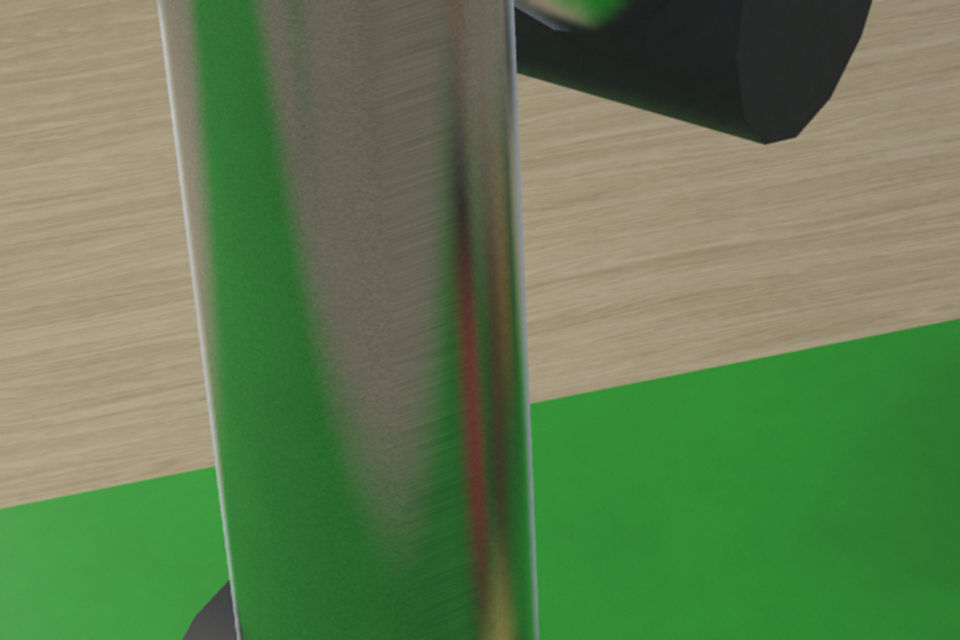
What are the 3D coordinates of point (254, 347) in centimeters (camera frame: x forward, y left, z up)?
(70.7, 5.3, -0.6)

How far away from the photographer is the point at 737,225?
7.650ft

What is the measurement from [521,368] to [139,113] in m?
1.772

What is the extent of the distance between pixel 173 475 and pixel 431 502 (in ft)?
1.301

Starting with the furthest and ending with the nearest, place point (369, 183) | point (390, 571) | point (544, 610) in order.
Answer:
point (544, 610), point (390, 571), point (369, 183)

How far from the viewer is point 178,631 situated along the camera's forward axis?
104.9 centimetres

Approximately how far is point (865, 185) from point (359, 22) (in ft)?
5.763

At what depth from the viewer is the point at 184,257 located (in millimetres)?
2319

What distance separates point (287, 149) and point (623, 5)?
0.175m

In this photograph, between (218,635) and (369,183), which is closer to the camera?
(369,183)

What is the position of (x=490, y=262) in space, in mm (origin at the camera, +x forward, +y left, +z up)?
(706, -2, 13)

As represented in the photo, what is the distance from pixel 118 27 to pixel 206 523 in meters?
1.547

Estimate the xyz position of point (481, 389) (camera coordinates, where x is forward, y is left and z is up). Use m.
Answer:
(0.724, 0.000, -0.017)

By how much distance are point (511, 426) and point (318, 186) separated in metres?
0.101

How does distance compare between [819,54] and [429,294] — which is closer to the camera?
[429,294]

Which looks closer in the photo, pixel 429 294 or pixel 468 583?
pixel 429 294

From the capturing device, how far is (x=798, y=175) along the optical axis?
2383 mm

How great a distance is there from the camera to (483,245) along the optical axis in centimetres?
70.1

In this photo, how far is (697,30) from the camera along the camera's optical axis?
82.6cm

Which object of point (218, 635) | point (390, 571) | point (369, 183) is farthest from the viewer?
point (218, 635)

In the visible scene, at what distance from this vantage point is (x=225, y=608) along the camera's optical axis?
835 mm

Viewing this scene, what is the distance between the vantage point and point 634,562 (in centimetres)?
107.1

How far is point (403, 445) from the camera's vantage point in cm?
71.8
